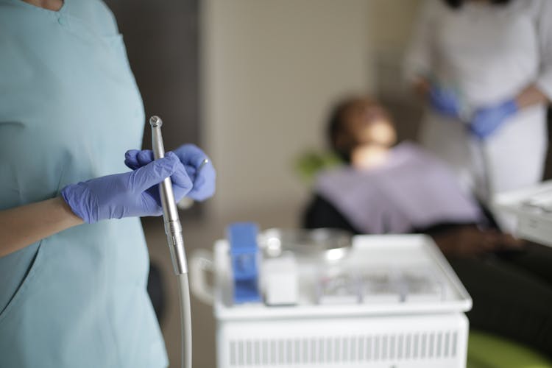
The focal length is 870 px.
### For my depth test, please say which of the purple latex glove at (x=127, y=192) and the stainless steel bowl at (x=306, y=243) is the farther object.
The stainless steel bowl.

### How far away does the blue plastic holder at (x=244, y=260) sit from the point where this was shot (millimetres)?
About 1084 millimetres.

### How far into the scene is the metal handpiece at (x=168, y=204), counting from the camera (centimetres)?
About 91.1 centimetres.

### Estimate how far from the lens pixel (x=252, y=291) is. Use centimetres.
About 108.0 centimetres.

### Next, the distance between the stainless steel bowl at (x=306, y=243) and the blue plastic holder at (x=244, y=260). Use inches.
About 8.1 inches.

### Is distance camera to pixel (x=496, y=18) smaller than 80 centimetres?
No.

